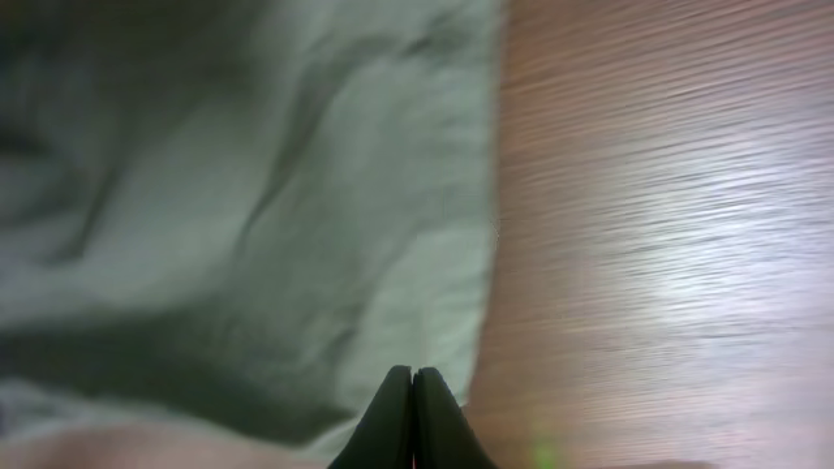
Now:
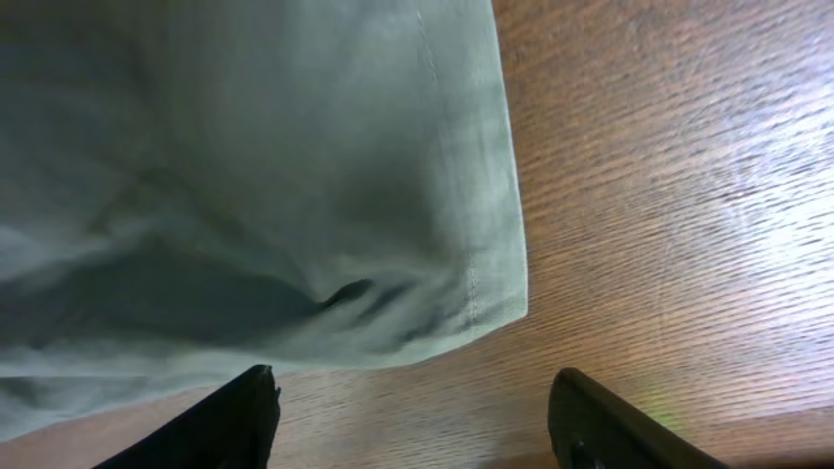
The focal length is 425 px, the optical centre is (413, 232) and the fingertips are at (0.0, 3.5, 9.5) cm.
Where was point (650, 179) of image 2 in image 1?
[569, 332]
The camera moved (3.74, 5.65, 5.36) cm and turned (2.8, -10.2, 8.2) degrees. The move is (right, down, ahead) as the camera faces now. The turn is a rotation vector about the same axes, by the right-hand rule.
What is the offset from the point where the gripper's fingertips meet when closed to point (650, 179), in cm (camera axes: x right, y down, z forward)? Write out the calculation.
Match in image 1: (569, 332)
Lens distortion: small
Corrected for the turn = (569, 332) rotated by (-2.8, 10.2, -8.2) degrees = (681, 333)
Shift in y = 333 − 179 = 154 px
Pixels from centre = 333 − 232 = 101 px
Depth = (focal length × move down − pixels from centre × move ahead) / shift = (425 × 5.65 − 101 × 5.36) / 154 = (2401.25 − 541.36) / 154 = 1859.89 / 154 = 12.1 cm
Right of the camera = (x − centre x) × depth / focal length = (650 − 413) × 12.1 / 425 = 6.7 cm
Down from the camera = (y − centre y) × depth / focal length = (179 − 232) × 12.1 / 425 = -1.5 cm
Offset = (right, down, depth) − fingertips = (6.7, -1.5, 12.1) − (0.0, 3.5, 9.5) = (6.7, -5.0, 2.6) cm
Between the fingers? no
